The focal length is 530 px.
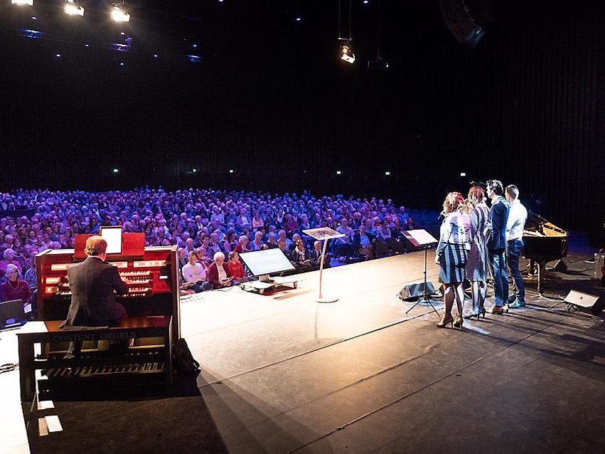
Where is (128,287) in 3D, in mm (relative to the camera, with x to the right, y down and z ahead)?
(-1343, 464, 4171)

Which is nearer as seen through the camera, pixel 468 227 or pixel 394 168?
pixel 468 227

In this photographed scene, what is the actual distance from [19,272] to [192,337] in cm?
335

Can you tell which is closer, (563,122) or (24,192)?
(563,122)

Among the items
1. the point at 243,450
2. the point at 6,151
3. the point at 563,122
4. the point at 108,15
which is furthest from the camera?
the point at 6,151

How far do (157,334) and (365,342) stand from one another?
6.54 ft

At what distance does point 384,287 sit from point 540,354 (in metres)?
2.91

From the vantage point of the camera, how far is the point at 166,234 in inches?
366

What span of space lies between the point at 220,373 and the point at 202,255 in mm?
3529

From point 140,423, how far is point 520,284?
454cm

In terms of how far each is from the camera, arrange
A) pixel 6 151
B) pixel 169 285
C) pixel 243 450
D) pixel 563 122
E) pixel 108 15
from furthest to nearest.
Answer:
pixel 6 151
pixel 563 122
pixel 108 15
pixel 169 285
pixel 243 450

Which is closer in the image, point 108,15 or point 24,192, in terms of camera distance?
point 108,15

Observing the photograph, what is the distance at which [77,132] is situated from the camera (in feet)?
77.3

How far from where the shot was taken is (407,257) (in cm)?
988

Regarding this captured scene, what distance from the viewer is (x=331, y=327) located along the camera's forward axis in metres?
5.52

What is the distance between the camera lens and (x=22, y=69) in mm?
22040

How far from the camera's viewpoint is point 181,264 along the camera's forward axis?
7.77 m

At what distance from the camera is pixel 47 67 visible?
22486mm

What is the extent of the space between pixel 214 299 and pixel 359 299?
5.98 feet

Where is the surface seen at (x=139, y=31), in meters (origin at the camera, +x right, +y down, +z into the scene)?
(-4.81, -5.77, 15.96)

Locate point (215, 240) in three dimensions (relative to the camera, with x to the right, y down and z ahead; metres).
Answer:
(-1.43, 0.22, 8.80)

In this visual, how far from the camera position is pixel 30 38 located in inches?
599

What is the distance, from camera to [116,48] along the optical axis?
15.0 m
